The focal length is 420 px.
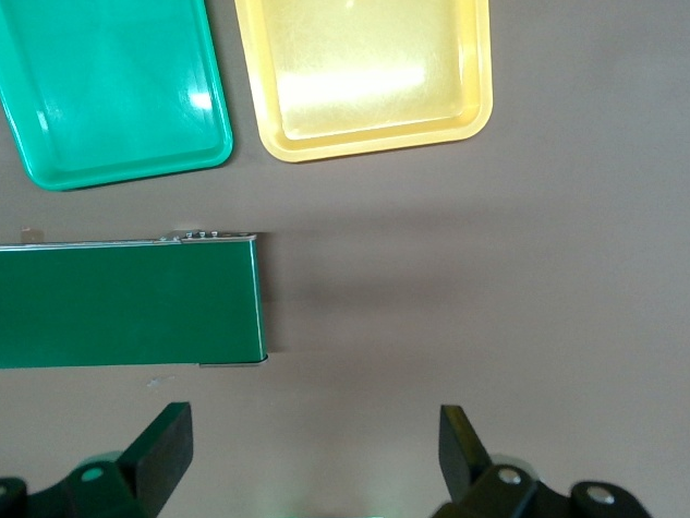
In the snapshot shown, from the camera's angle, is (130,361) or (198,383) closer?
(130,361)

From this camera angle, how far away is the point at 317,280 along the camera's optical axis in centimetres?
55.3

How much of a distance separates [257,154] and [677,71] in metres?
0.50

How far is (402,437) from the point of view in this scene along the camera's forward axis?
0.62 metres

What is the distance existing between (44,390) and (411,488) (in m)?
0.56

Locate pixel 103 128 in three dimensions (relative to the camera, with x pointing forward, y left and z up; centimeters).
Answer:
(50.7, 29.2, 15.8)

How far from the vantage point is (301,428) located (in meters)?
0.61

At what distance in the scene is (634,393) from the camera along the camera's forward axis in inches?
23.17

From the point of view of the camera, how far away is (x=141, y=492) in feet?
0.37

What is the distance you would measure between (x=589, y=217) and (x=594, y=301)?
115mm

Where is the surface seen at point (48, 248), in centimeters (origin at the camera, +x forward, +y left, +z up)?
(47.9, 33.8, 1.2)

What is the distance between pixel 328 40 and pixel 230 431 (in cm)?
54.2

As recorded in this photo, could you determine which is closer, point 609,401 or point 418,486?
point 609,401

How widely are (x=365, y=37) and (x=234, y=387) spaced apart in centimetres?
48.5

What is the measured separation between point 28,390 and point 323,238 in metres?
0.48

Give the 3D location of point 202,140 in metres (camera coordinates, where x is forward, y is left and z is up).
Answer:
(0.507, 0.172, 0.143)

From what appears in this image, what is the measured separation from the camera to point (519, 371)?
1.913ft

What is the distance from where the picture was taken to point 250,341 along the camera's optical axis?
50.5cm

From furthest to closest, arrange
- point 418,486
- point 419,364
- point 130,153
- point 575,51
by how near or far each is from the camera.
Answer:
point 418,486 → point 419,364 → point 130,153 → point 575,51

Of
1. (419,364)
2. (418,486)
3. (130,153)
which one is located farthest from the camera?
(418,486)

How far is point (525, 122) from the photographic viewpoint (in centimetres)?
49.6

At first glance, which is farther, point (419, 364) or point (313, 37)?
point (419, 364)

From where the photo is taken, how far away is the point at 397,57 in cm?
47.9
